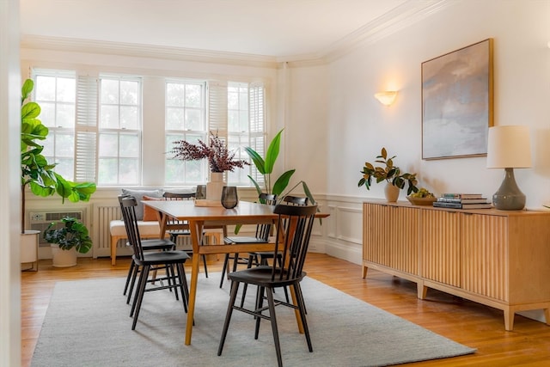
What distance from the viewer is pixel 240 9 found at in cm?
524

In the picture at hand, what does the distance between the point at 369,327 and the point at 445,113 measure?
2.28 meters

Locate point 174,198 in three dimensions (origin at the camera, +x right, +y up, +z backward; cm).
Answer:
(-134, -21, -626)

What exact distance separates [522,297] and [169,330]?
8.22ft

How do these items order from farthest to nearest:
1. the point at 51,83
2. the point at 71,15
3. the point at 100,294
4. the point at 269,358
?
the point at 51,83
the point at 71,15
the point at 100,294
the point at 269,358

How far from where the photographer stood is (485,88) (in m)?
4.05

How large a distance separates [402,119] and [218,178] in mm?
2324

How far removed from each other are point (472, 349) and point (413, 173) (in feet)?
8.11

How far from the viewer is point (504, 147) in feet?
11.5

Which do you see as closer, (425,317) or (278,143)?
(425,317)

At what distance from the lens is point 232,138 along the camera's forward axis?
7.34 metres

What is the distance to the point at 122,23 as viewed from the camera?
571 centimetres

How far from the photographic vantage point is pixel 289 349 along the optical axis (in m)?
2.89

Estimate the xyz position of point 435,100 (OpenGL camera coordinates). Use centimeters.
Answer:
(159, 82, -469)

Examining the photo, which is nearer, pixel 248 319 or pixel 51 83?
pixel 248 319

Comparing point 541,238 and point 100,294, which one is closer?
point 541,238

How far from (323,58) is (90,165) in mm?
3668

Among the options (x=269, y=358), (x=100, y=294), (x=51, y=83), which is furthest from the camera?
(x=51, y=83)

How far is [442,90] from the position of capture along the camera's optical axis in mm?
4590

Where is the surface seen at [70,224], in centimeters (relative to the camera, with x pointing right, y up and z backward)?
(-258, -52, -596)

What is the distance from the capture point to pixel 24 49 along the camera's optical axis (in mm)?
6273

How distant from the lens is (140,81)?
22.5ft

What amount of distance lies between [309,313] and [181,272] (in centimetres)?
106
